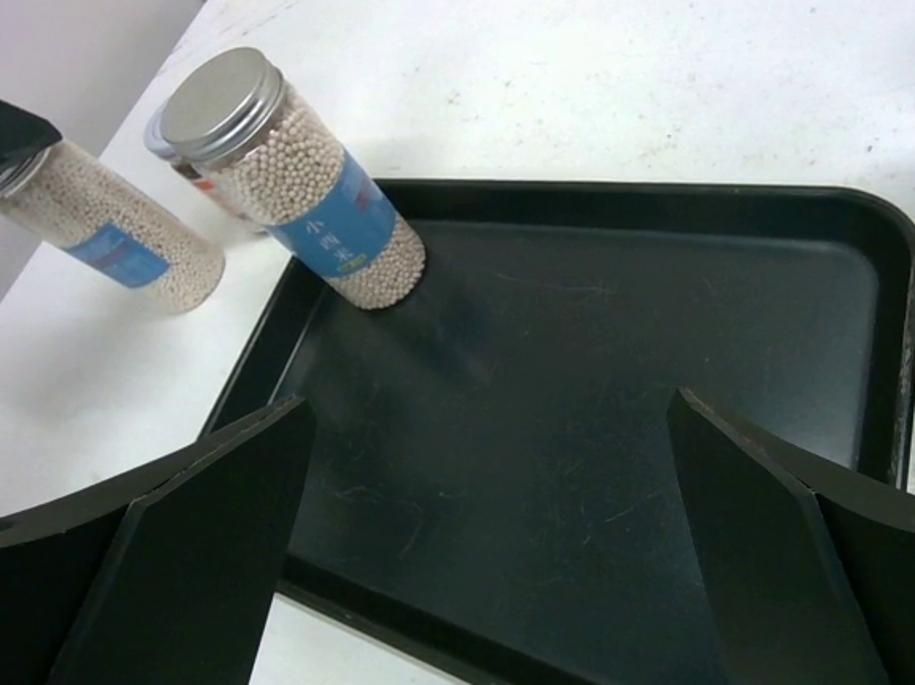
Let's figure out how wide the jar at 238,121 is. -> around 5.6 centimetres
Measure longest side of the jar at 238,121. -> around 15.6 centimetres
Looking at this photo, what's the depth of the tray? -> around 28.9 centimetres
